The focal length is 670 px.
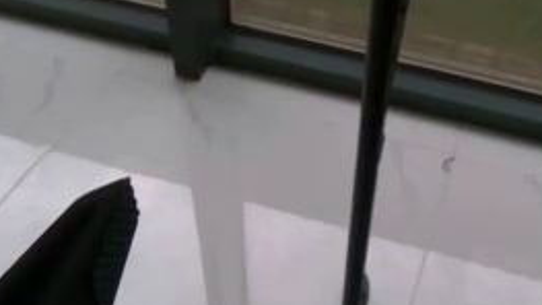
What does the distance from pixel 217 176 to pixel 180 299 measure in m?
0.305

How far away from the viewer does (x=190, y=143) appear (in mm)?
1421

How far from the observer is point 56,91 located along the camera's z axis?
1505 mm

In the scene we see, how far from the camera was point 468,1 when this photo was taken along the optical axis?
1406 mm

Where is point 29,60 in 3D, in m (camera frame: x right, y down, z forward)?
(-0.543, -0.202, 1.585)

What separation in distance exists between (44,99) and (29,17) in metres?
0.319

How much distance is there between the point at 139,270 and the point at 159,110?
17.28 inches

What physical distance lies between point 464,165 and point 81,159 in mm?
775

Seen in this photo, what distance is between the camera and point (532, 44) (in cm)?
141.7

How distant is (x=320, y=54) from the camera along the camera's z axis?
1570mm

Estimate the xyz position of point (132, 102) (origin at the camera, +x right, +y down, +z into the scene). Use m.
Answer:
(-0.297, -0.105, 1.492)

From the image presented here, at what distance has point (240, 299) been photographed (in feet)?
3.739

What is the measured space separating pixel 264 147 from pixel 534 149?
0.587 m

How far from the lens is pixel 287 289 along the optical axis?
115.8cm

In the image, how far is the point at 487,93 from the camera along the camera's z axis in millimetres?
1480

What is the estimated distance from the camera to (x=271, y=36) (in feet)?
5.332

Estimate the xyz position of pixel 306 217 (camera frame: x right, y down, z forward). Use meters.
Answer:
(0.066, 0.127, 1.280)

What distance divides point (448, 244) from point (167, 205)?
1.759 feet
